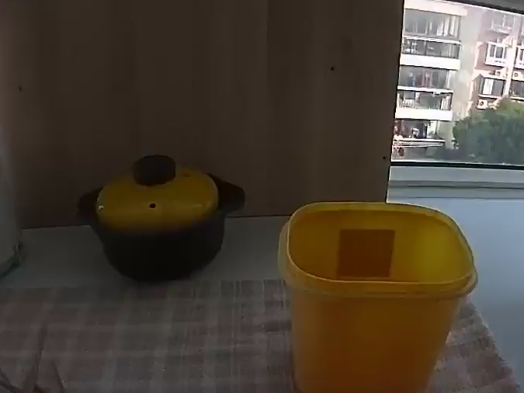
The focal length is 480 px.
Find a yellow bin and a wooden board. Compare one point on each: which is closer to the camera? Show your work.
Yellow bin: pixel (370, 266), depth ≈ 43.4 cm
Wooden board: pixel (228, 42), depth ≈ 53.9 cm
Compare the depths: 43.4 < 53.9
Closer to the camera: yellow bin
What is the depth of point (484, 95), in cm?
71.7
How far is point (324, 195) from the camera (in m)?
0.666
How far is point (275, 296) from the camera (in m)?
0.520
